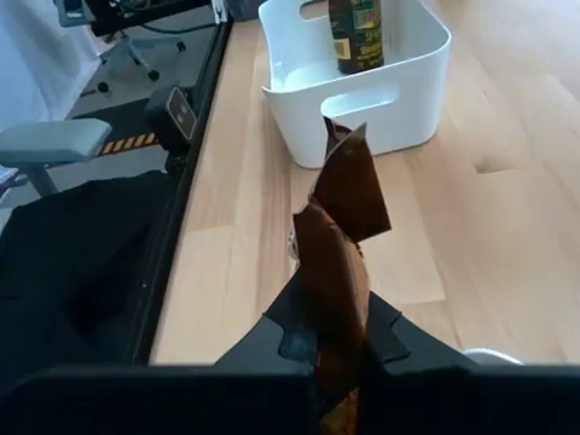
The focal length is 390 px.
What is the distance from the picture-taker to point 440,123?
33.0 centimetres

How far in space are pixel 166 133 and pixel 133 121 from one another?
7.333 feet

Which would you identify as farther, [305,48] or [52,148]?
[52,148]

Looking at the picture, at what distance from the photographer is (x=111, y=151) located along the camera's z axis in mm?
2198

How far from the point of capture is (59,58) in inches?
109.15

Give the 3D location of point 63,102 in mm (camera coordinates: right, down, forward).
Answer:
(-1608, -819, 2747)

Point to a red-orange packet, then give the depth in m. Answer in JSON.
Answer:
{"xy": [338, 261], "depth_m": 0.075}

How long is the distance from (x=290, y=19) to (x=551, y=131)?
10.78 inches

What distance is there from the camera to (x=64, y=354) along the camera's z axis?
434 mm

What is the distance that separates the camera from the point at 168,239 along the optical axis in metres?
0.317

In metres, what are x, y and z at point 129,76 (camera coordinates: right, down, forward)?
(-1.191, -1.047, 2.892)

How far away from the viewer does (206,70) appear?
1.692 ft

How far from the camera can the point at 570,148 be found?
0.277 meters

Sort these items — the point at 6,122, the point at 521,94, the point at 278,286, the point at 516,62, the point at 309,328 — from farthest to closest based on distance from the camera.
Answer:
the point at 6,122 > the point at 516,62 > the point at 521,94 > the point at 278,286 > the point at 309,328

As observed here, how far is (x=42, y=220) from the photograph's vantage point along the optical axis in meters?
0.608

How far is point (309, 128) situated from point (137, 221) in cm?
36.9

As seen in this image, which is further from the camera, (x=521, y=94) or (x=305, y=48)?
(x=305, y=48)

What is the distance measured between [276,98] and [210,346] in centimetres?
17.4
